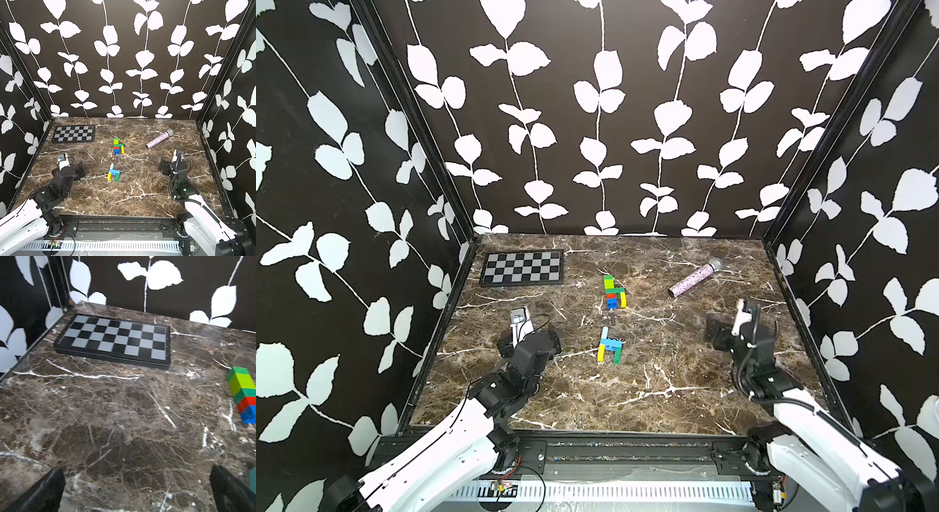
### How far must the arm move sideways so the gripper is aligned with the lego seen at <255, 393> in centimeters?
right by 23.9

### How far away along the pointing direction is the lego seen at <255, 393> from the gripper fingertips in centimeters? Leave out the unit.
19.9

